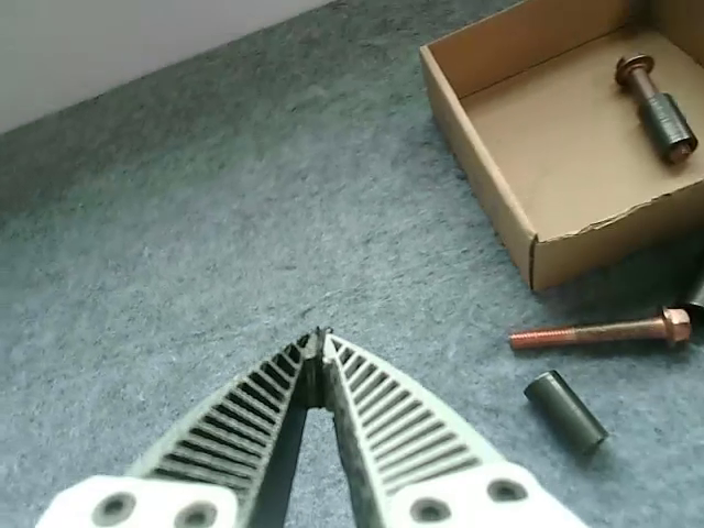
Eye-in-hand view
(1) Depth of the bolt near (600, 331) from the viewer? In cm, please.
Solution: 23
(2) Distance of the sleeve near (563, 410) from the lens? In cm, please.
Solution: 21
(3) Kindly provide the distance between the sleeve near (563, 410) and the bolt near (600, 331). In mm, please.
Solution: 42
